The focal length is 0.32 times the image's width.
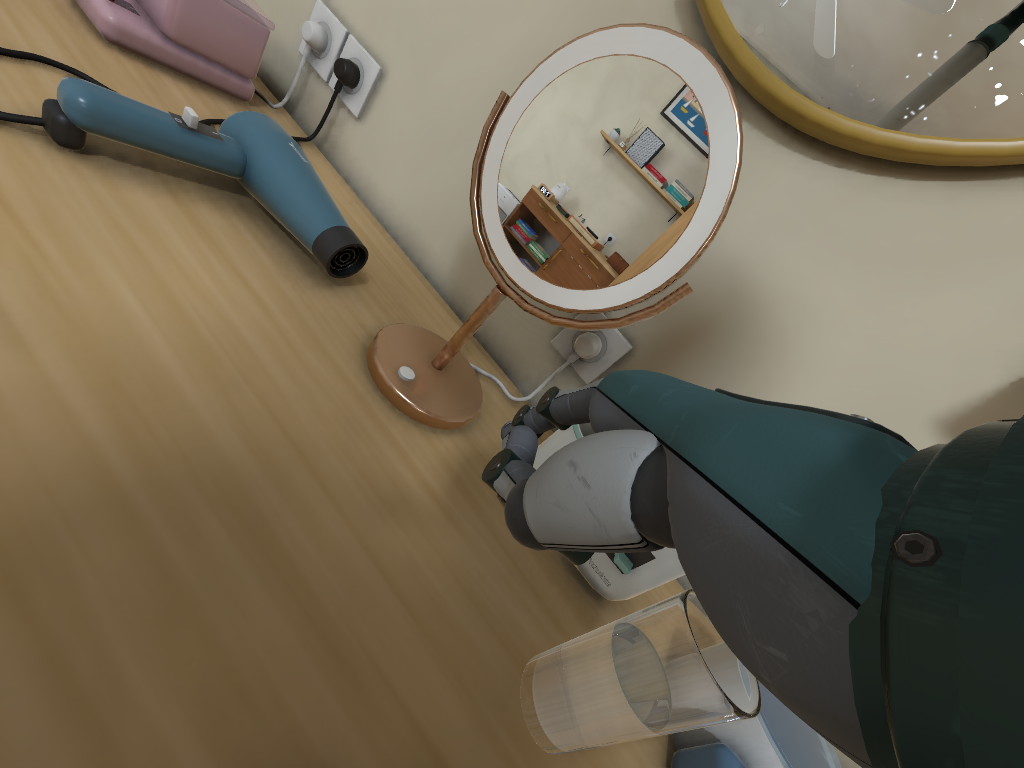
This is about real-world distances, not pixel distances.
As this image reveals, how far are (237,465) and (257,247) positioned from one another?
26.2 centimetres

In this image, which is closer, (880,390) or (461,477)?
(461,477)

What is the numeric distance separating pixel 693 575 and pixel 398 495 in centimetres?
28.7

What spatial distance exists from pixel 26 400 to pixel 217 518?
0.373 ft

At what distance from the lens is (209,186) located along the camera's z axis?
40.2 centimetres

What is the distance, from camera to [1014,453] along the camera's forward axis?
0.121 ft

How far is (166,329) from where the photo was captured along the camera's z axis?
27.3 centimetres

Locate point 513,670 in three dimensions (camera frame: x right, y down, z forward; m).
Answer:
(0.001, 0.222, 0.285)

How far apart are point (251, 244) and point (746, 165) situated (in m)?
0.547

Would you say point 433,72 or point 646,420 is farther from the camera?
point 433,72

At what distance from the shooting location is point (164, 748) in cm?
15.9

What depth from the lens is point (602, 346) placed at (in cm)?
51.3

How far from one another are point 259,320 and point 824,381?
59.7 cm

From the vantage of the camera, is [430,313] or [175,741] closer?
[175,741]

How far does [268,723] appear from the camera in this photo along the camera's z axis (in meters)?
0.183

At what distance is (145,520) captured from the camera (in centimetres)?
20.0

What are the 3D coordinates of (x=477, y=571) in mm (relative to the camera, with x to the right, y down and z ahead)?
(-30, 163, 319)

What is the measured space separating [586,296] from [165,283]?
34.6cm

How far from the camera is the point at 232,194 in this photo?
41.9 cm

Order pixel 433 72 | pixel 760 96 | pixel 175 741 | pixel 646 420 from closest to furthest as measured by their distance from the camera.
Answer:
pixel 646 420 → pixel 175 741 → pixel 760 96 → pixel 433 72

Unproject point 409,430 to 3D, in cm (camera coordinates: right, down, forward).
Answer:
(-10.3, 4.7, 37.1)

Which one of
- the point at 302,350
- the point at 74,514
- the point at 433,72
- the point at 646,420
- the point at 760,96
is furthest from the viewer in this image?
the point at 433,72

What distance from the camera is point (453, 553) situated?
31.5 cm
